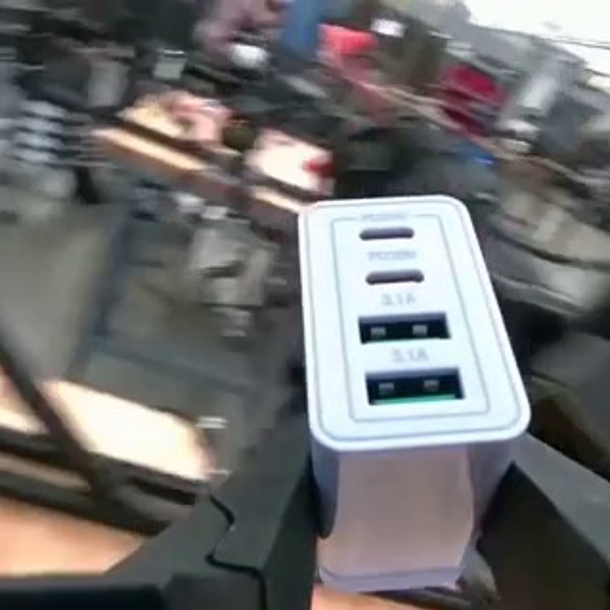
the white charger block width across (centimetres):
2.9
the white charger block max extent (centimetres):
6.8
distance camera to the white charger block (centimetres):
8.4
